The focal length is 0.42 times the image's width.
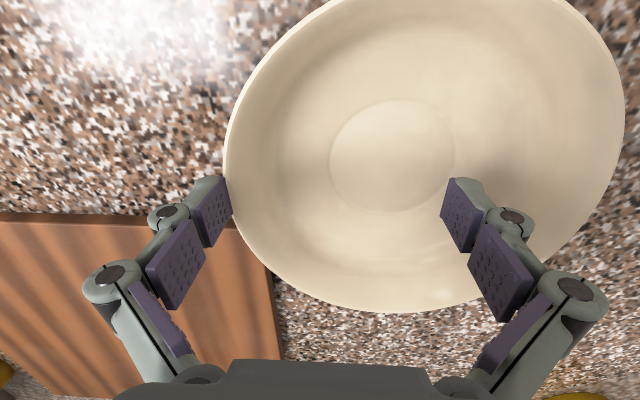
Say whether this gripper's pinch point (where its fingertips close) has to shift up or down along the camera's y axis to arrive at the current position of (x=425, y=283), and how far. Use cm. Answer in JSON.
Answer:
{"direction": "down", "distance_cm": 5.9}

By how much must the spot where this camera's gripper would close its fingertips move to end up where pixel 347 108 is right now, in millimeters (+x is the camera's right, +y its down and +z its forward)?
(8, -48, 14)

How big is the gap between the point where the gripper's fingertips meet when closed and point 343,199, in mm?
51

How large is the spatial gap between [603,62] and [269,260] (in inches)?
6.75

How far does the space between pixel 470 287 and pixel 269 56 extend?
0.173 metres

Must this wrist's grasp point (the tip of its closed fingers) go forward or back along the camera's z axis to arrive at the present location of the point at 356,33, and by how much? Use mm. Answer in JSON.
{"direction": "back", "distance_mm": 20}

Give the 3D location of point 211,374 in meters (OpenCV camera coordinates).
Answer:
(-0.023, 0.038, 0.060)

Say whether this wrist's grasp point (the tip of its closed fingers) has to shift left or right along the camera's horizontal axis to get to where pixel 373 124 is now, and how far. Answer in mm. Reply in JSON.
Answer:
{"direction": "right", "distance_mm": 24}

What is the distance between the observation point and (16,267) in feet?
0.796

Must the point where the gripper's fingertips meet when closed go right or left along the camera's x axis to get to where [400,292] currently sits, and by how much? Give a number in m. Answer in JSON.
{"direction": "right", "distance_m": 0.048}

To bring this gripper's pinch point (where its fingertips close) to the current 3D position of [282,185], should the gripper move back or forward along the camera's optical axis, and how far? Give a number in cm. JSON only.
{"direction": "forward", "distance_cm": 3.5}

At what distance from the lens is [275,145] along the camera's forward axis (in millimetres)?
158

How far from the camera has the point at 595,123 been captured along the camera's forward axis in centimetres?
11.7

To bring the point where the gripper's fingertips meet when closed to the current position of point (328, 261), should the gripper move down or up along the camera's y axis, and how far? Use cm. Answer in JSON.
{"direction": "down", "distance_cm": 4.6}

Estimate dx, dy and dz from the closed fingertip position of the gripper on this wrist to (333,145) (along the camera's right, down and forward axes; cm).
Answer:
(0.1, -3.1, 3.0)

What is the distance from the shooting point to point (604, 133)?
0.116m

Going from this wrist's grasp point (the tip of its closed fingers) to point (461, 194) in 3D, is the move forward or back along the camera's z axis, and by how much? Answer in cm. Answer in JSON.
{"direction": "back", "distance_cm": 2.2}

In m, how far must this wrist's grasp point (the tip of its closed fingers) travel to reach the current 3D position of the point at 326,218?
0.055

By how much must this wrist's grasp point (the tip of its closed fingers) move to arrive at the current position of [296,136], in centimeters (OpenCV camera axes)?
(-2.1, -3.4, 2.0)

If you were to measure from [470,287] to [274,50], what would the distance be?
17.3 cm
